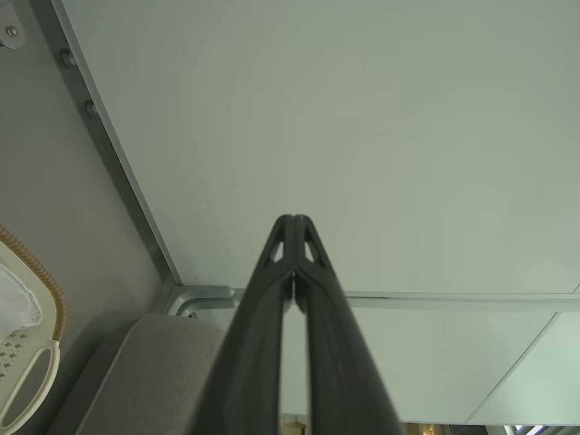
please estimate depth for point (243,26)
As far as I can tell, point (243,26) is 46.6cm from the camera.
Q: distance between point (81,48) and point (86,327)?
distance from point (81,48) to point (86,327) is roughly 57.1cm
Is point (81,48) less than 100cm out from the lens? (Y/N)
Y
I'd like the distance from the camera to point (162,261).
From the lens, point (162,261) is about 95.8cm away.
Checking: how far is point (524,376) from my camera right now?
The scene depth at point (524,376) is 112.4cm.
